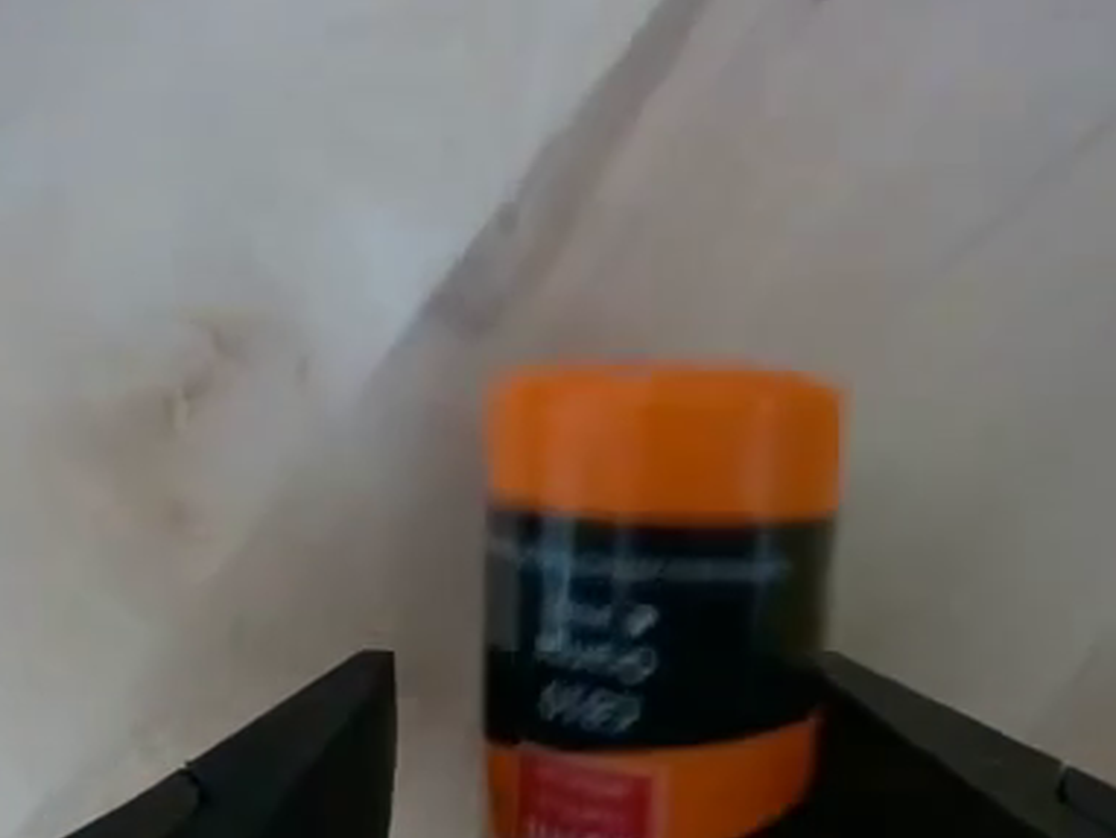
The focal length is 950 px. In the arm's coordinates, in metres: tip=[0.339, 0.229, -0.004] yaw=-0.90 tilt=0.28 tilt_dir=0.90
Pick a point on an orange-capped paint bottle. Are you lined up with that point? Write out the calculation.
Orange-capped paint bottle: at (661, 699)
Going straight down, the gripper lands at: (604, 697)
Offset right in the image ≈ 0.004 m
Offset up in the image ≈ 0.008 m
Image right, in the arm's axes = (cos(yaw), sin(yaw)) = (cos(-0.90), sin(-0.90)) = (0.622, -0.783)
Image up, in the arm's axes = (-sin(yaw), cos(yaw)) = (0.783, 0.622)
Move = offset right * image right + offset up * image up = 0.004 * (0.622, -0.783) + 0.008 * (0.783, 0.622) = (0.009, 0.002) m
New position = tip + move = (0.339, 0.229) + (0.009, 0.002) = (0.348, 0.231) m
Distance to move = sqrt(0.009^2 + 0.002^2) = 0.009 m
Lined up (within 0.02 m)? 0.009 < 0.02, so yes
